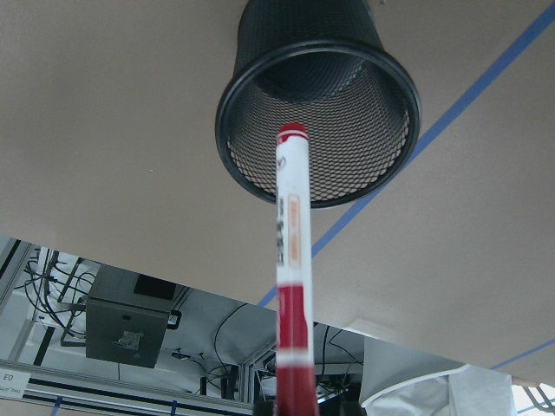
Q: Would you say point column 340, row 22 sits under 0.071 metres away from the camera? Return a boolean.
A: false
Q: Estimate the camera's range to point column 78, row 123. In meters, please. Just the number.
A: 0.299
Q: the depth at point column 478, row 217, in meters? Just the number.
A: 0.374
